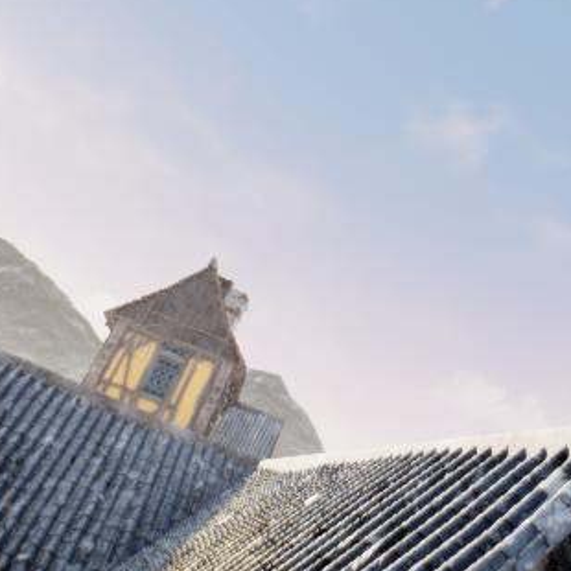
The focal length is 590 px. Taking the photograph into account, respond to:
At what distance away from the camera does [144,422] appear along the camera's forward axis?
960 cm

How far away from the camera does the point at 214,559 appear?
5.18 m

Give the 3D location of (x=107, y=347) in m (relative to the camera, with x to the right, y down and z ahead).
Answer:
(-5.59, 1.96, 19.83)

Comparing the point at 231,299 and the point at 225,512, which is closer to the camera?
the point at 225,512

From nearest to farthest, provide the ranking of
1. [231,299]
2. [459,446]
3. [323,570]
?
[323,570], [459,446], [231,299]

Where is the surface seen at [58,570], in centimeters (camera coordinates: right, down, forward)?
(-257, 327, 731)

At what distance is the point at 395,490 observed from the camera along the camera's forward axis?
4151mm

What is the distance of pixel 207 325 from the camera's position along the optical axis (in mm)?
20538

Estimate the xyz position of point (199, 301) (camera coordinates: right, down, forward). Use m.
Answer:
(-2.83, 0.52, 20.82)

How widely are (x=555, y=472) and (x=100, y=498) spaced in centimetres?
682

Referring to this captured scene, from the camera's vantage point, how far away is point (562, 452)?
3.14 m

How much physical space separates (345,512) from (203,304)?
16872mm

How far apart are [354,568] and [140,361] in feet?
56.7

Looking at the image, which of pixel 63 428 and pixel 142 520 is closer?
pixel 142 520

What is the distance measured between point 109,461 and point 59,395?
135 cm

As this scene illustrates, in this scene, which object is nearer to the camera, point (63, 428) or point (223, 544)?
point (223, 544)

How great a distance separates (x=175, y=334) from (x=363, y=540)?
17308 mm

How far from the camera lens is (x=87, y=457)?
28.4 ft

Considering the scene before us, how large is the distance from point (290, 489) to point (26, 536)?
3.37 meters

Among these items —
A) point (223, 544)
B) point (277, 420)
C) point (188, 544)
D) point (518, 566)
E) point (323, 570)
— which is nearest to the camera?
point (518, 566)

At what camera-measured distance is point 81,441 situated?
29.0 feet

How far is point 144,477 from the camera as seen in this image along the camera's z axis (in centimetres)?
884

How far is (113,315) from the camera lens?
20221 mm
